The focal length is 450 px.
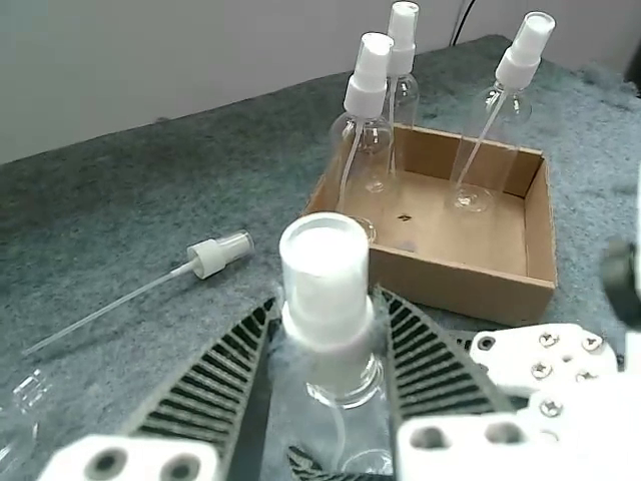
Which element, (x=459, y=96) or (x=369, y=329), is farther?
(x=459, y=96)

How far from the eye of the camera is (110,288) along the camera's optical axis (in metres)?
0.297

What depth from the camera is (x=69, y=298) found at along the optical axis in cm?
29.0

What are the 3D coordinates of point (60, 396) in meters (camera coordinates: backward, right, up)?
(-0.242, -0.140, -0.082)

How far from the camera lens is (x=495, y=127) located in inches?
12.18

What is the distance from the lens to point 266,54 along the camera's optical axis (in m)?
0.475

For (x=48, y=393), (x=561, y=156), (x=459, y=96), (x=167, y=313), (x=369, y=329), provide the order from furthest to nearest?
(x=459, y=96)
(x=561, y=156)
(x=167, y=313)
(x=48, y=393)
(x=369, y=329)

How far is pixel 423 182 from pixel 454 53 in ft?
0.994

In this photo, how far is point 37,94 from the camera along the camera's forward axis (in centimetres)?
37.4

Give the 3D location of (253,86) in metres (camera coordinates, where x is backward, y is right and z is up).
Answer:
(-0.487, -0.073, 0.168)

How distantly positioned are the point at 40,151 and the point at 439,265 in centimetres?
35.9

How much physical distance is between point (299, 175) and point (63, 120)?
0.213 metres

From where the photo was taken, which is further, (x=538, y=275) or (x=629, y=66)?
(x=629, y=66)

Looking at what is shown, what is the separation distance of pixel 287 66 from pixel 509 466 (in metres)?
0.492

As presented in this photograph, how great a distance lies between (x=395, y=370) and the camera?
0.096 metres

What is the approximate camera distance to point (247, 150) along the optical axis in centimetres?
41.9

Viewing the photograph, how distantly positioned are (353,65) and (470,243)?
1.021ft

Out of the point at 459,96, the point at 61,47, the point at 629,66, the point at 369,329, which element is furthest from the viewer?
the point at 629,66

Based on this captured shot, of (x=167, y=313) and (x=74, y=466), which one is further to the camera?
(x=167, y=313)

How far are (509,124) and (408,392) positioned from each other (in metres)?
0.267

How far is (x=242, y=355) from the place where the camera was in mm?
106

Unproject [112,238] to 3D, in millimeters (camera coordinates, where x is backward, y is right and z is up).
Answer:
(-330, -152, 3)

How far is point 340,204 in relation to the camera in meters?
0.328
